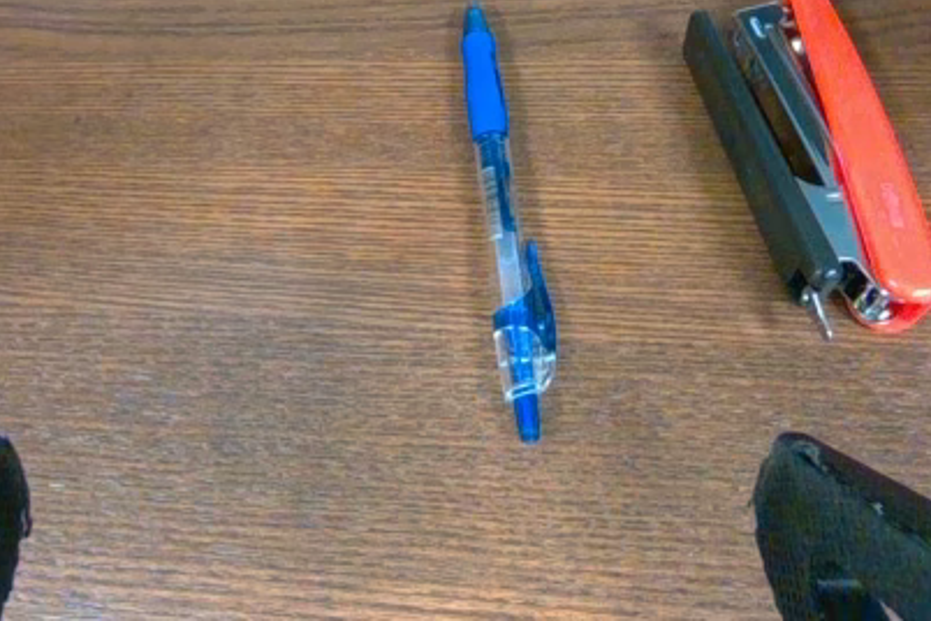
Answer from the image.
The stapler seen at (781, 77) sits 17.2 centimetres from the gripper's fingertips.
In the pointing direction, the distance still to close between the jaws and the blue pen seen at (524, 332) is 8.8 centimetres.
With respect to the fingers, the blue pen is located on the right.
